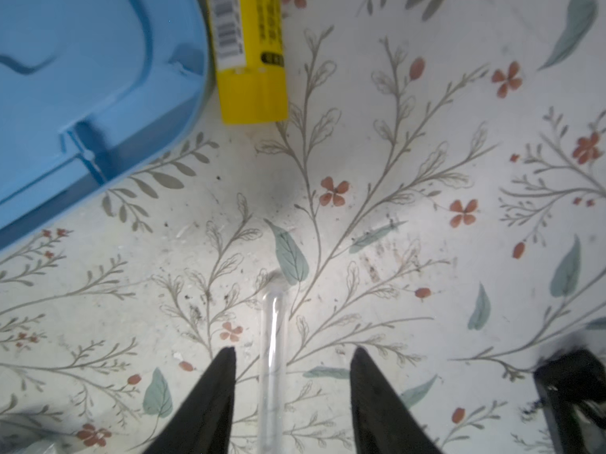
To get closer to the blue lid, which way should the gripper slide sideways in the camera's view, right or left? left
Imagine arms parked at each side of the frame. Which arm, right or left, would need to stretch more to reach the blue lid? right
